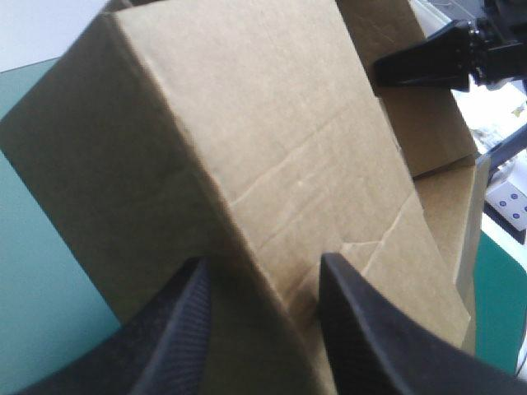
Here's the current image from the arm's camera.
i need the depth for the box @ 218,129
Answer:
Estimated at 11.6 centimeters.
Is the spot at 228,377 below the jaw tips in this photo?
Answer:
Yes.
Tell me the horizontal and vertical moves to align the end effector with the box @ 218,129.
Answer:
Jog 1.3 centimeters left and 4.4 centimeters up.
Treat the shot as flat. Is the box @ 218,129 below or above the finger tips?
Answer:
The box @ 218,129 appears above the finger tips in the shot.
